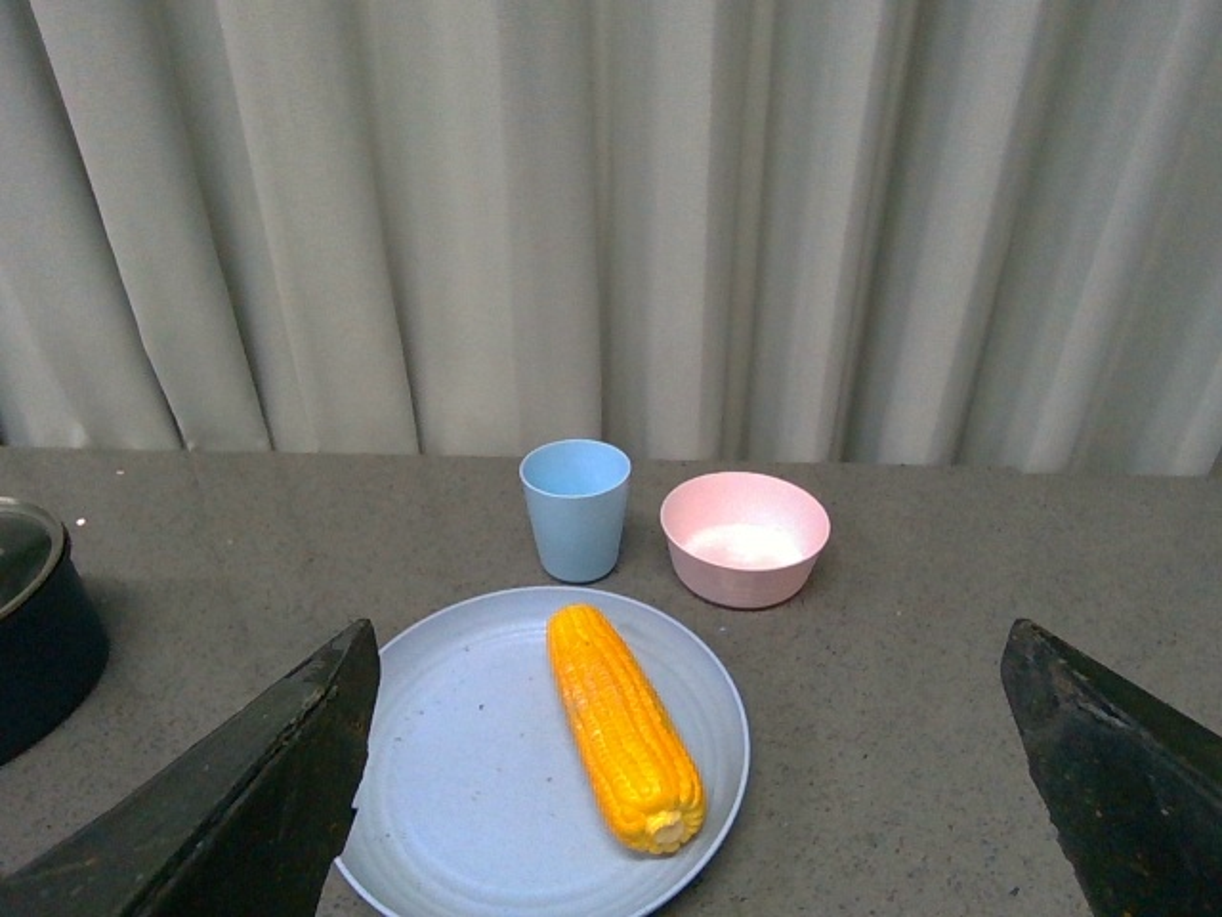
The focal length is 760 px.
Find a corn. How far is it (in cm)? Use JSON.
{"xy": [642, 772], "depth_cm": 35.7}
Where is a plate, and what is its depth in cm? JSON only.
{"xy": [478, 816], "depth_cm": 38.5}
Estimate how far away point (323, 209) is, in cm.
56.4
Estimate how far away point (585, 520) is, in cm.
50.2
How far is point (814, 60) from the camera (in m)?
0.552
